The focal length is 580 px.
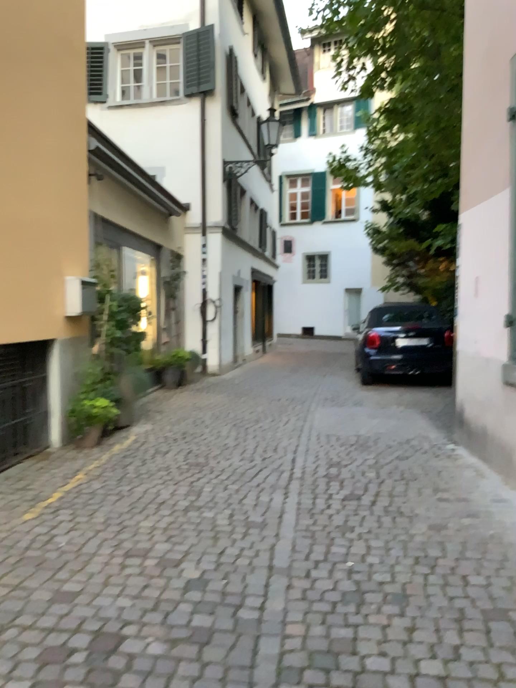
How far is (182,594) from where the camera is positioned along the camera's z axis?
8.43 feet

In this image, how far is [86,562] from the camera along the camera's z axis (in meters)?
2.87

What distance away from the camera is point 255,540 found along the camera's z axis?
10.4ft

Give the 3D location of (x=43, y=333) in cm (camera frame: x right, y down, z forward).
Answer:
(-174, -3, 468)

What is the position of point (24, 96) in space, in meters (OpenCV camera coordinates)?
(-1.75, -1.80, 4.33)

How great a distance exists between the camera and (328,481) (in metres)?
4.24

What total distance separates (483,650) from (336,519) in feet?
4.56

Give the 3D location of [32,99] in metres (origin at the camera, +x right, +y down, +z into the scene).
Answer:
(-1.73, -1.83, 4.44)

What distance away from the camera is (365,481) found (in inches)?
166

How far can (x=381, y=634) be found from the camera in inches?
89.0

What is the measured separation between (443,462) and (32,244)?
12.1 feet

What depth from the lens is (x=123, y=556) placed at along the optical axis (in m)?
2.94

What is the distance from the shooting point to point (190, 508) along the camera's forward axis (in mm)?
3646

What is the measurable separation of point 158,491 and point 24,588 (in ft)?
4.58

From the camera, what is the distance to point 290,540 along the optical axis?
3.18 metres

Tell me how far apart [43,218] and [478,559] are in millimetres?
3939

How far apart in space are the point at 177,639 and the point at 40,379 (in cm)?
307
